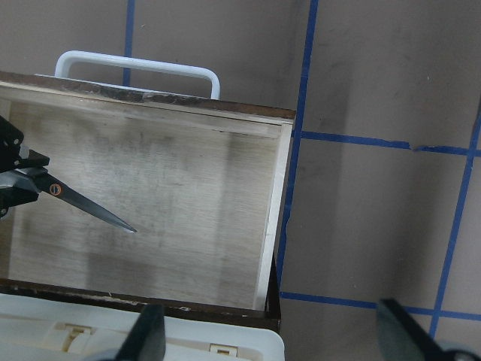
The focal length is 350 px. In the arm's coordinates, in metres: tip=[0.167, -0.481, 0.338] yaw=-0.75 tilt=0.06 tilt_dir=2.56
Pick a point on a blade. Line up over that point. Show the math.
Blade: pixel (46, 182)
Going straight down, the gripper lands at: (266, 221)
Error right in the image ≈ -0.184 m
Error up in the image ≈ 0.047 m
Image right, in the arm's axes = (cos(yaw), sin(yaw)) = (cos(-0.75), sin(-0.75)) = (0.732, -0.682)
Image up, in the arm's axes = (-sin(yaw), cos(yaw)) = (0.682, 0.732)
Move = error right × image right + error up × image up = -0.184 × (0.732, -0.682) + 0.047 × (0.682, 0.732) = (-0.103, 0.160) m
Target = tip + move = (0.167, -0.481) + (-0.103, 0.160) = (0.064, -0.321) m
Distance to move = √((-0.103)² + 0.160²) = 0.190 m
Lined up before moving (within 0.02 m)? 0.190 ≥ 0.02, so no
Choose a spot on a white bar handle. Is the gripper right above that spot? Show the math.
White bar handle: pixel (72, 56)
Going straight down, the gripper lands at: (266, 221)
Error right in the image ≈ -0.194 m
Error up in the image ≈ 0.167 m
Image right, in the arm's axes = (cos(yaw), sin(yaw)) = (cos(-0.75), sin(-0.75)) = (0.732, -0.682)
Image up, in the arm's axes = (-sin(yaw), cos(yaw)) = (0.682, 0.732)
Move = error right × image right + error up × image up = -0.194 × (0.732, -0.682) + 0.167 × (0.682, 0.732) = (-0.028, 0.255) m
Target = tip + move = (0.167, -0.481) + (-0.028, 0.255) = (0.139, -0.226) m
Distance to move = √((-0.028)² + 0.255²) = 0.257 m
Lined up (within 0.02 m)? 0.257 ≥ 0.02, so no
